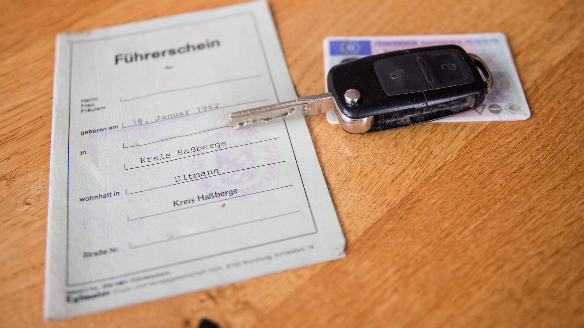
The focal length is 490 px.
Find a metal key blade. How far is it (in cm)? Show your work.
Location: (283, 111)
Endpoints: (229, 121), (334, 100)
Apparent size = √((334 - 229)² + (121 - 100)²) = 107 px
Physical size ≈ 4.7 cm
Depth = focal length · physical size / apparent size = 490 · 4.7 / 107 = 21.5 cm
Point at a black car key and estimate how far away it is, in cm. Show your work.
Location: (388, 91)
Endpoints: (229, 119), (491, 74)
Apparent size = √((491 - 229)² + (119 - 74)²) = 266 px
Physical size ≈ 11.4 cm
Depth = focal length · physical size / apparent size = 490 · 11.4 / 266 = 21.0 cm
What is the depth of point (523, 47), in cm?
24.3
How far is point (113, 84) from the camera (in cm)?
23.7
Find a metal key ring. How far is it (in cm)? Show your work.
Location: (483, 71)
Endpoints: (474, 53), (492, 88)
Apparent size = √((492 - 474)² + (88 - 53)²) = 39 px
Physical size ≈ 1.8 cm
Depth = focal length · physical size / apparent size = 490 · 1.8 / 39 = 22.6 cm
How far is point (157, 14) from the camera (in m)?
0.259
